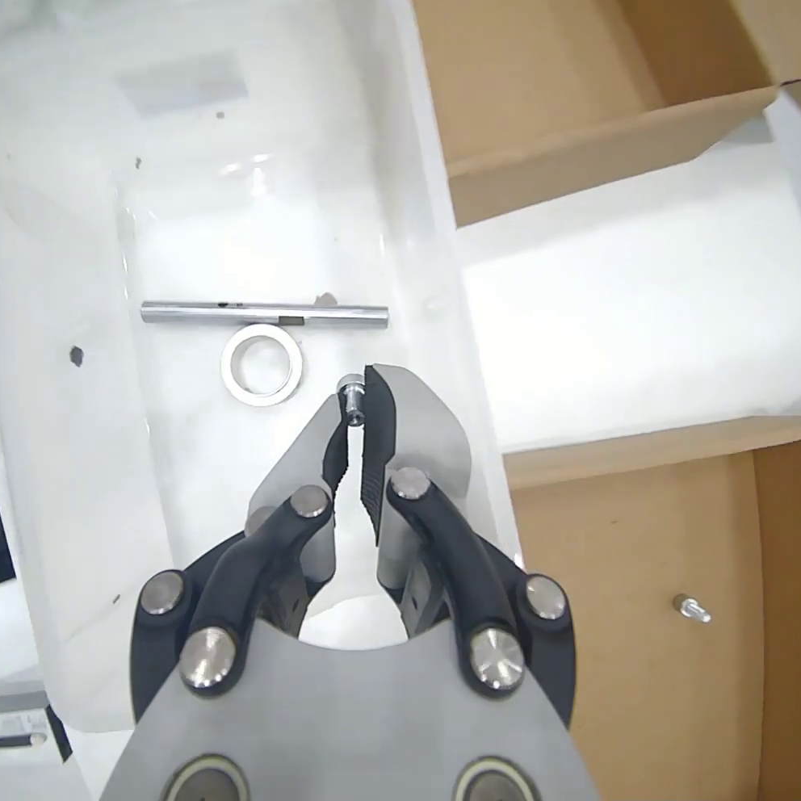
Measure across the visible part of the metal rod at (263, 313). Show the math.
Physical size: about 15.5 cm
Edge pixels: (140, 311), (388, 317)
Apparent size = sqrt((388 - 140)^2 + (317 - 311)^2) = 248 px
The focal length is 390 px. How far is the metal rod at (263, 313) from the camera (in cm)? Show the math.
Distance = focal length * physical size / apparent size = 390 * 15.5 / 248 = 24.4 cm
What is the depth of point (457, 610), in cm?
6.5
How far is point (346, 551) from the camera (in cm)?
24.9
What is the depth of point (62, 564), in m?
0.17
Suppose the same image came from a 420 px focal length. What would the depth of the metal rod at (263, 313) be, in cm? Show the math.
Distance = focal length * physical size / apparent size = 420 * 15.5 / 248 = 26.2 cm
